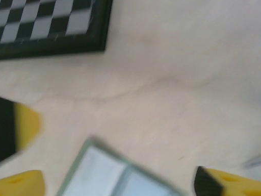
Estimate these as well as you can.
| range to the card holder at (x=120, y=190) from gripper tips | 0.19 m |
